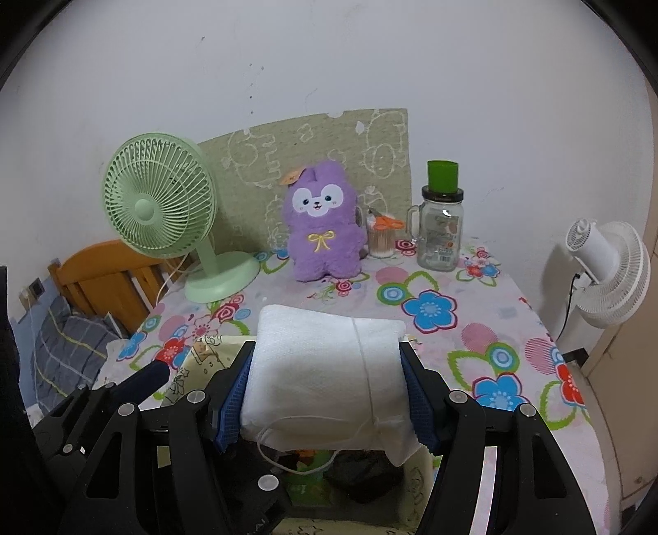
Seen from the camera, the spot at pixel (209,129) lies at a depth of 17 in.
The distance of the spot at pixel (447,290) from the purple plush animal at (321,231) is about 9 in.
The camera sees the purple plush animal at (321,231) at a depth of 16 in.
The distance between the lens and the spot at pixel (244,136) is 17 in.
A string stretched from the spot at pixel (330,197) to the spot at pixel (244,136) would measure 9 in.
In the real scene, the spot at pixel (297,263) and the spot at pixel (209,129) are separated by 14 in, point to point.
Measured from the camera, the farther of the spot at pixel (140,413) and the spot at pixel (230,136) is the spot at pixel (230,136).
